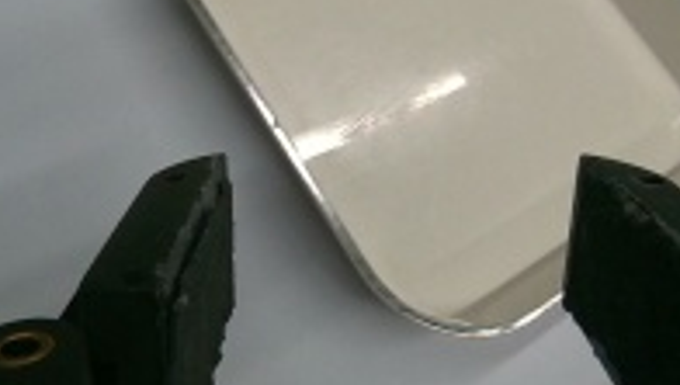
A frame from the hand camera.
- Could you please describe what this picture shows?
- A close-up view between two black gripper jaws shows a shiny, pale object with a rounded corner and a thin bright rim, resting on a plain light grey surface.
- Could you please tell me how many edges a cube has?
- A cube has twelve edges.
- Next, the distance between the spot at pixel 320,334 and the dish at 449,53. Answer in a sentence.
- The segment joining the spot at pixel 320,334 and the dish at 449,53 has a length of 100 mm.
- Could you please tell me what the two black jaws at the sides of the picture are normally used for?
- They are normally used for gripping and holding objects.
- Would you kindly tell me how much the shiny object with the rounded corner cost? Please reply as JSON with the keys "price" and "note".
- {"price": null, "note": "The price can't be told from the photo."}
- Which is further off, the spot at pixel 532,26 or the spot at pixel 490,293? Answer in a sentence.
- Depth comparison of the spot at pixel 532,26 and the spot at pixel 490,293: the farther is the spot at pixel 532,26.
